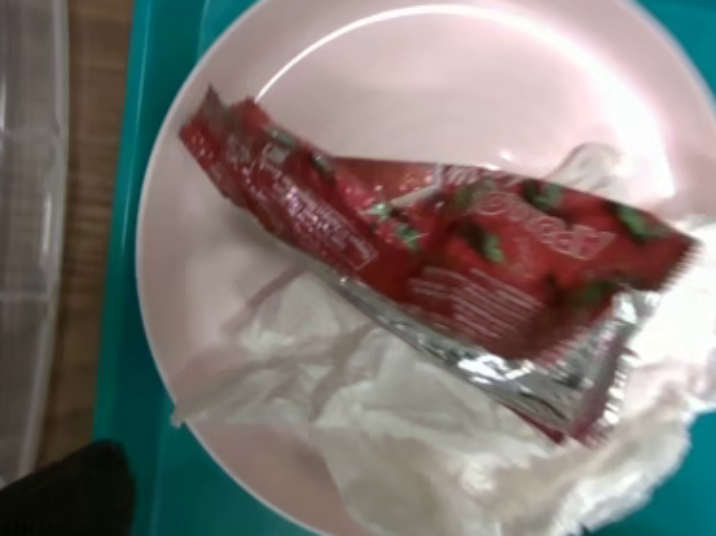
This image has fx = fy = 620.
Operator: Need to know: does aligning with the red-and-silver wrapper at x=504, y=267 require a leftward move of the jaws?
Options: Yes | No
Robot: No
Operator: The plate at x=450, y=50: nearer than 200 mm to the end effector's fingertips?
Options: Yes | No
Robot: Yes
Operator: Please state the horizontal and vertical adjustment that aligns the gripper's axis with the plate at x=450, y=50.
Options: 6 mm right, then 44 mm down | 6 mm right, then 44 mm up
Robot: 6 mm right, then 44 mm up
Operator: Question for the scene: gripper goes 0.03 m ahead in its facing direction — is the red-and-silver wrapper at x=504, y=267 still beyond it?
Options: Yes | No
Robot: Yes
